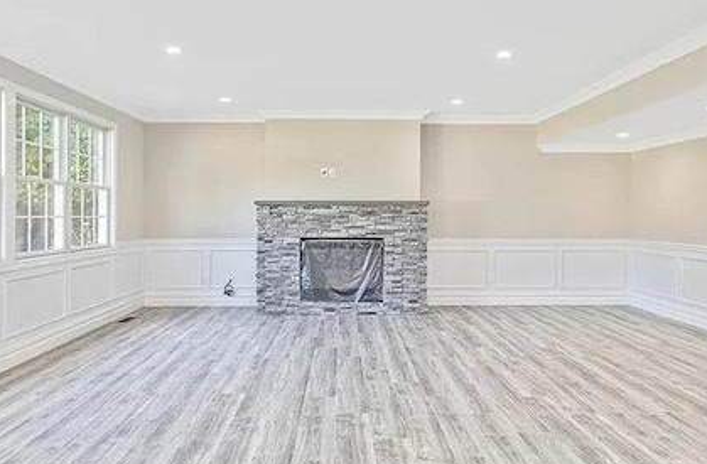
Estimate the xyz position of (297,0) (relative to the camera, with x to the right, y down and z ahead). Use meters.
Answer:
(-0.35, -1.43, 3.69)

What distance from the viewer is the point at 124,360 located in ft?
17.2

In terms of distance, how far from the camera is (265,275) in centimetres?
782

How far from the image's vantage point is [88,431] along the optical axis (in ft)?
11.5

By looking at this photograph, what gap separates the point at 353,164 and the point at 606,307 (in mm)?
3975

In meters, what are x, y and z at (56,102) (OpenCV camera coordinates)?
(-2.93, -1.28, 5.77)

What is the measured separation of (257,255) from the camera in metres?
7.95

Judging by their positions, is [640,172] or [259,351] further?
[640,172]

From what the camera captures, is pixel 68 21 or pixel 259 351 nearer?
pixel 68 21

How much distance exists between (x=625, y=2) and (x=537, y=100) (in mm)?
3390

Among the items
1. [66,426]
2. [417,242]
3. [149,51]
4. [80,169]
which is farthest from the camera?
[417,242]

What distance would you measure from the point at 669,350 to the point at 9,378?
582cm

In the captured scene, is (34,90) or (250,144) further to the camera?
(250,144)

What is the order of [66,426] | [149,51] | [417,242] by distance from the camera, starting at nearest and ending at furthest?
[66,426], [149,51], [417,242]

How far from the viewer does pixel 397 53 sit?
4.95m

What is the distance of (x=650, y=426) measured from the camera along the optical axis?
3800 mm

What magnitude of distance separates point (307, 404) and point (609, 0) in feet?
10.6

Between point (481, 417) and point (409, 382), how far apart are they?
2.94ft

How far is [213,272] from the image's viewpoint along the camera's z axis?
8.26 meters

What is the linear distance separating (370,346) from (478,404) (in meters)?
1.94

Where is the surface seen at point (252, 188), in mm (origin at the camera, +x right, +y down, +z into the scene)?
(-1416, -613, 8303)

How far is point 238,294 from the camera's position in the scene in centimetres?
827

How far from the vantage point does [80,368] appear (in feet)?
16.1
